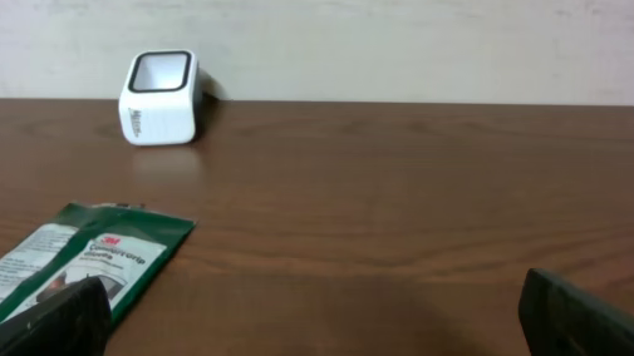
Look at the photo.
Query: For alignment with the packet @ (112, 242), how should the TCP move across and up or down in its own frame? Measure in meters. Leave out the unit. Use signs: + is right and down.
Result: -0.161, 0.127
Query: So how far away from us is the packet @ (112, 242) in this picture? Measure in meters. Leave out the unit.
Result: 0.331
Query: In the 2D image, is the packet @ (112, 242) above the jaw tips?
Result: yes
